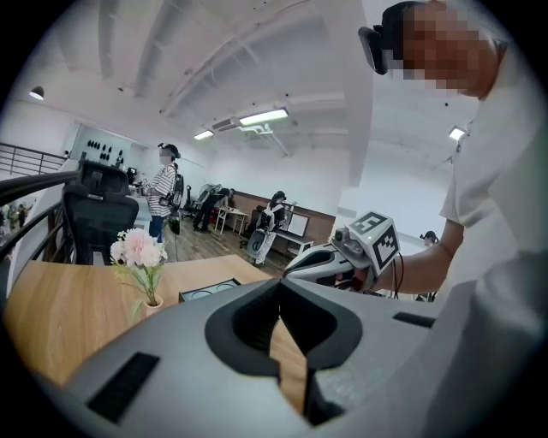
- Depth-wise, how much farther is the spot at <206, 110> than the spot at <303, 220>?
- About 1.4 feet.
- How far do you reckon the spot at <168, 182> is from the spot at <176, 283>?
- About 4.5 feet.
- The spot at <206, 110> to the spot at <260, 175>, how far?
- About 8.7 feet.
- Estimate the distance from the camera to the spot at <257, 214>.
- About 11.1 feet.
